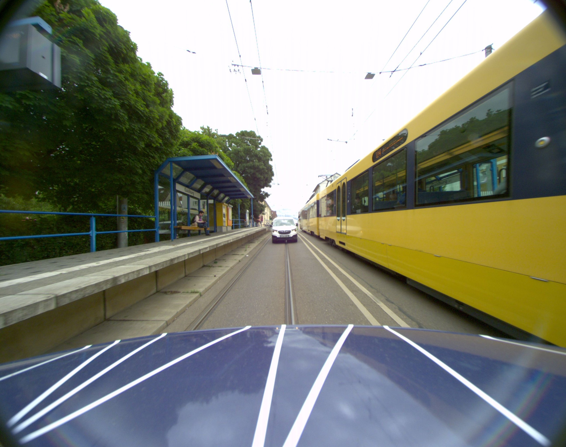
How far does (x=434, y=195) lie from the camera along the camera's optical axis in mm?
5067

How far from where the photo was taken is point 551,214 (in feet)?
5.40

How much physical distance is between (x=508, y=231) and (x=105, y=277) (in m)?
5.05

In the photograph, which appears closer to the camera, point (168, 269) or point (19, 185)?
point (168, 269)

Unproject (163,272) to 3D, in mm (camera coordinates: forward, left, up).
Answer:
(3404, 2065, -799)

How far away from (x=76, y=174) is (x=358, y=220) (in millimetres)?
8370

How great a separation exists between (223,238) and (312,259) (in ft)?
14.5

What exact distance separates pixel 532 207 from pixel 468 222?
0.63 m

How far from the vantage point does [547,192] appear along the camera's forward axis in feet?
5.47

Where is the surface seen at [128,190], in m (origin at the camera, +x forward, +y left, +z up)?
(6.76, 5.30, 1.20)

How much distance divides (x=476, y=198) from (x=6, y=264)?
1258cm

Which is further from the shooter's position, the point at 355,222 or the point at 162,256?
the point at 355,222

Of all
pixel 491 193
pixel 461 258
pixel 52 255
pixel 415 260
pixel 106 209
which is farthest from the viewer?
pixel 106 209

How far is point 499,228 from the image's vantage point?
80.5 inches

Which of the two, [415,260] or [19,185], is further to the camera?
[19,185]

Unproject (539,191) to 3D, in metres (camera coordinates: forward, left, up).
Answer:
(1.71, -2.20, 0.29)

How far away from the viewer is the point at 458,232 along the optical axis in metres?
2.53

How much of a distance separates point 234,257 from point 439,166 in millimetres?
7887

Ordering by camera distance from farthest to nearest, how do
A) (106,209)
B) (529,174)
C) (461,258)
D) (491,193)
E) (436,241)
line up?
(106,209) > (436,241) > (461,258) > (491,193) > (529,174)

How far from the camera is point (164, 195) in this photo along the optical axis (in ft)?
26.7

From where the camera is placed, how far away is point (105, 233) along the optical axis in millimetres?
8286

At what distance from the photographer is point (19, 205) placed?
550 centimetres

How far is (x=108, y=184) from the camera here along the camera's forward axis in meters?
5.96
